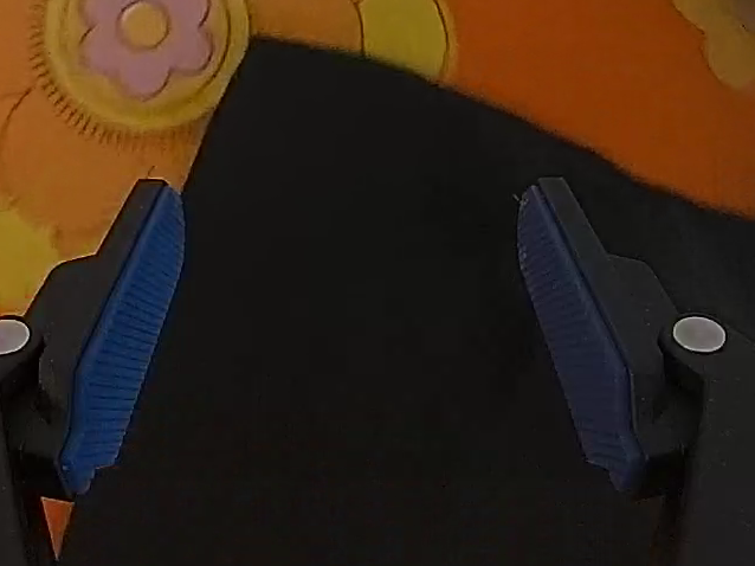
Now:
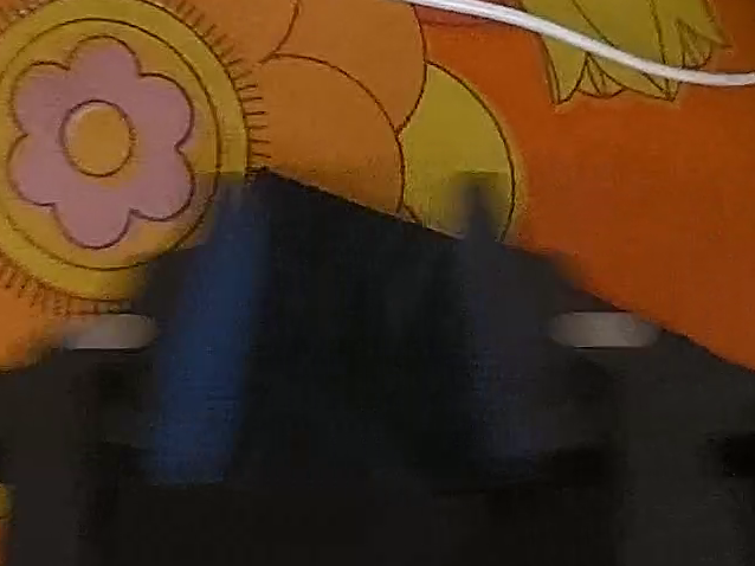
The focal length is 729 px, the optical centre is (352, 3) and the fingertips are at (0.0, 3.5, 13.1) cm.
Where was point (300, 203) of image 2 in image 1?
[286, 51]
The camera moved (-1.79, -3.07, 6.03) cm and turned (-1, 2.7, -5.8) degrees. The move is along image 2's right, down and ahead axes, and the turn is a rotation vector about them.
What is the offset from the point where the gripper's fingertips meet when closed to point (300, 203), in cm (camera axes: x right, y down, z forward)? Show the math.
Match in image 1: (286, 51)
Lens distortion: small
With the camera's turn undone = (286, 51) rotated by (1, -2.7, 5.8) degrees = (247, 30)
Disparity in y = 30 − 203 = -173 px
Pixels from centre = 30 − 3 = 27 px
Depth = (focal length × move down − pixels from centre × move ahead) / disparity = (729 × (-3.07) − 27 × 6.03) / (-173) = (-2238.03 − 162.81) / (-173) = -2400.84 / (-173) = 13.9 cm
Right of the camera = (x − centre x) × depth / focal length = (300 − 352) × 13.9 / 729 = -1.0 cm
Down from the camera = (y − centre y) × depth / focal length = (203 − 3) × 13.9 / 729 = 3.8 cm
From the fingertips = (right, down, depth) − fingertips = (-1.0, 3.8, 13.9) − (0.0, 3.5, 13.1) = (-1.0, 0.3, 0.8) cm
If I closed now, would that point be between the fingertips? maybe
